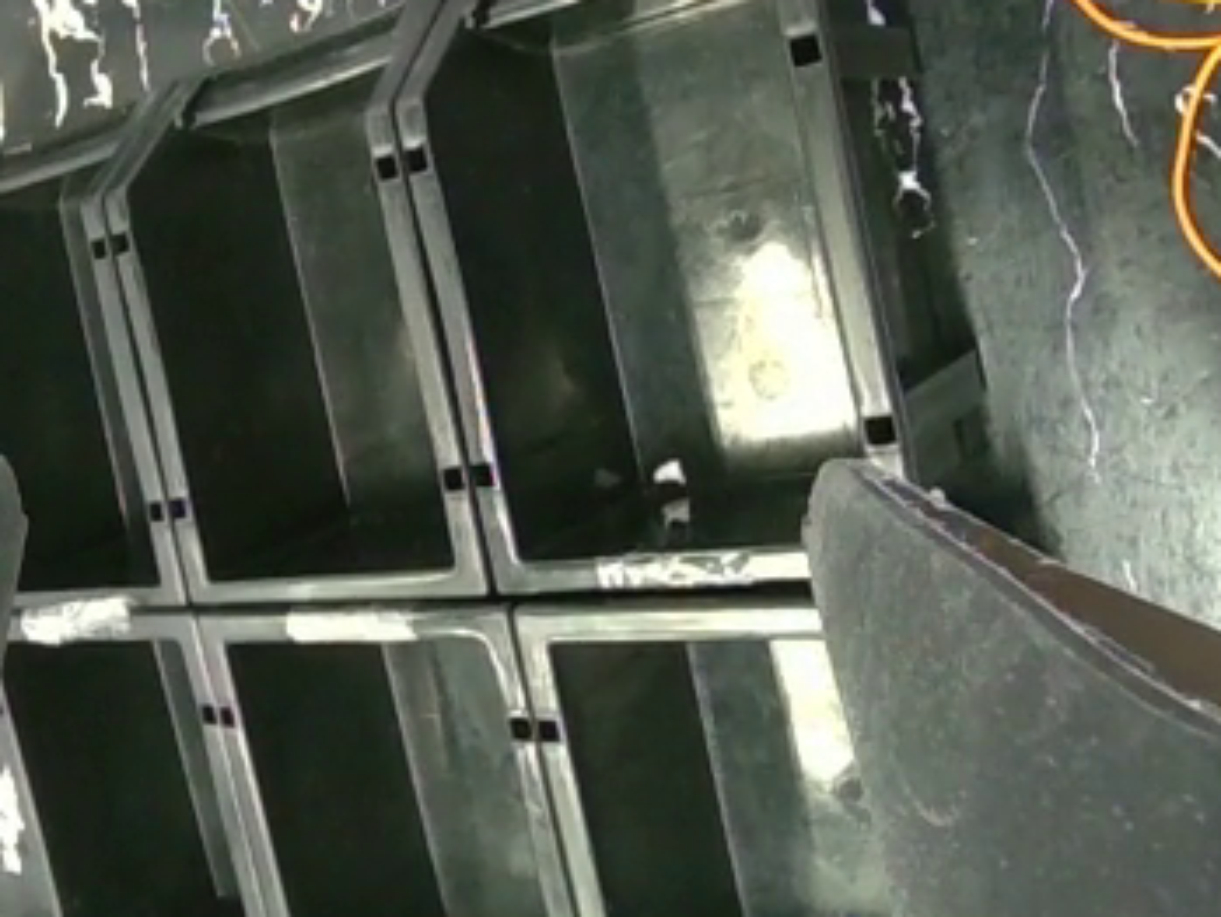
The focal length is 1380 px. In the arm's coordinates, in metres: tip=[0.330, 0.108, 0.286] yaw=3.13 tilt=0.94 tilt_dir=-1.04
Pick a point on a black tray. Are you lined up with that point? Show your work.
Black tray: at (687, 295)
Going straight down, the gripper lands at: (1001, 296)
Offset right in the picture ≈ -0.091 m
Offset up in the picture ≈ -0.004 m
Picture right, in the arm's axes = (cos(yaw), sin(yaw)) = (cos(3.13), sin(3.13)) = (-1.000, 0.012)
Picture up, in the arm's axes = (-sin(yaw), cos(yaw)) = (-0.012, -1.000)
Move = offset right * picture right + offset up * picture up = -0.091 * (-1.000, 0.012) + (-0.004) * (-0.012, -1.000) = (0.091, 0.003) m
Target = tip + move = (0.330, 0.108) + (0.091, 0.003) = (0.421, 0.111) m
Length of the move = sqrt(0.091^2 + 0.003^2) = 0.091 m
Lined up (within 0.02 m)? 0.091 >= 0.02, so no
